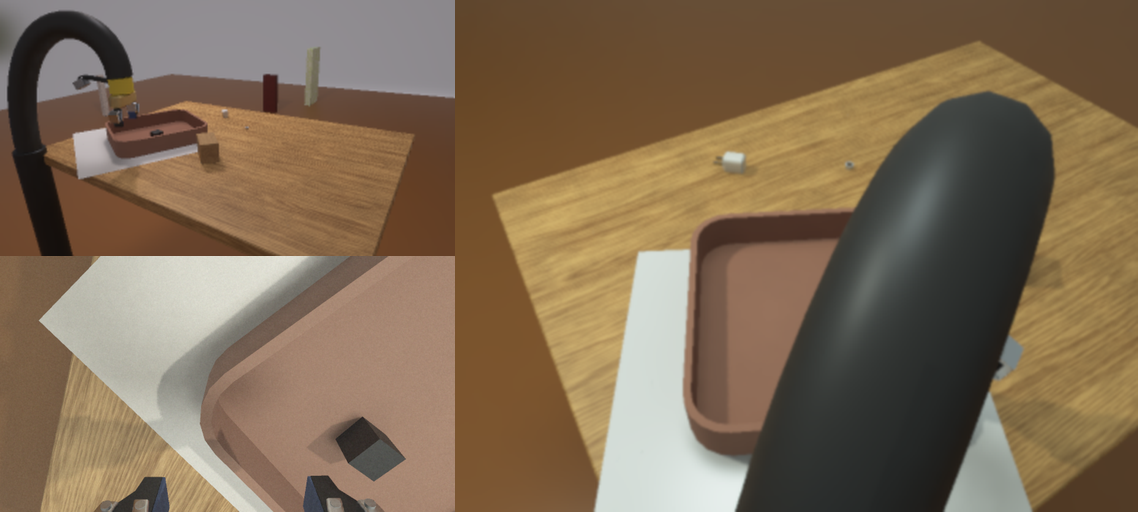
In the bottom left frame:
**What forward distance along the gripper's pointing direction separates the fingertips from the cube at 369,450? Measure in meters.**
0.064 m

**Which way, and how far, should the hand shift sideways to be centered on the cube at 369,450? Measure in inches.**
right: 4.2 in

